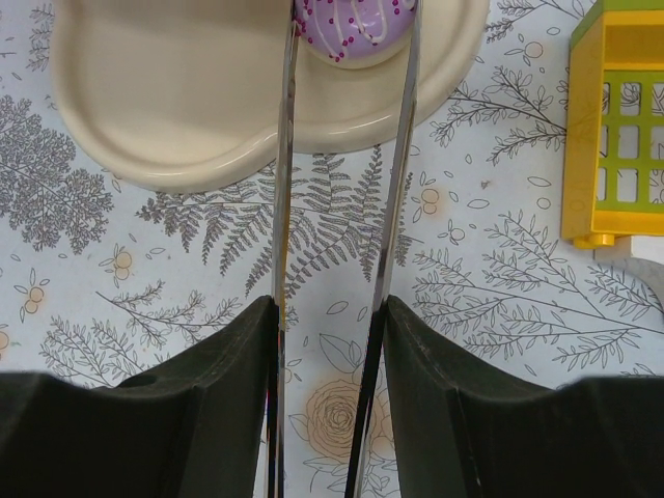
Prompt: Moving forward 6.2 centimeters along where it's aimed, does the hand stay short of the purple donut?
Response: Yes.

Prompt: How far to the side of the end effector does the purple donut lie? A rough figure will do.
Response: Right 1 centimeter.

